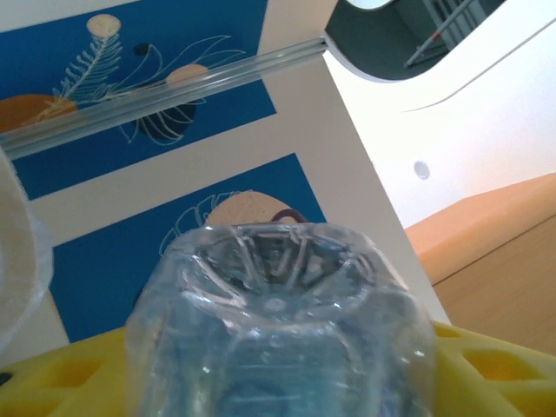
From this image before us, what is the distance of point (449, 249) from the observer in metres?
1.133

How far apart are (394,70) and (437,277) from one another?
1.851 metres

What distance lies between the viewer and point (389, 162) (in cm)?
224.6

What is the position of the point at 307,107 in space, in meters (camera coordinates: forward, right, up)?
(0.890, 0.077, 0.262)

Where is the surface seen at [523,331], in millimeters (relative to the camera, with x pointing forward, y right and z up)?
(1052, 762, -384)

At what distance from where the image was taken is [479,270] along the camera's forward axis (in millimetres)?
1077

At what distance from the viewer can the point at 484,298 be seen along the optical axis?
3.443 ft

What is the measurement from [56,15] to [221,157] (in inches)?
16.08

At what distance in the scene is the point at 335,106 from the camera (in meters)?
0.909

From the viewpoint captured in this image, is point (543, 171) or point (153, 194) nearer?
point (153, 194)

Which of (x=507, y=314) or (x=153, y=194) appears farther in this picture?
(x=507, y=314)

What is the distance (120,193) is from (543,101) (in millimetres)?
1804

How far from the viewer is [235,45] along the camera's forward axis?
2.507 feet

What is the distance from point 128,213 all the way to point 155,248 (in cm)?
9.9

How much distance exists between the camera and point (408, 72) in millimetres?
2459

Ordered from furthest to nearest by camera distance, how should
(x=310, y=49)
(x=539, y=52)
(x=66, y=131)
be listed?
(x=539, y=52) > (x=310, y=49) > (x=66, y=131)

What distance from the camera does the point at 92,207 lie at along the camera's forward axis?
740 mm

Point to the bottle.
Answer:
(278, 322)
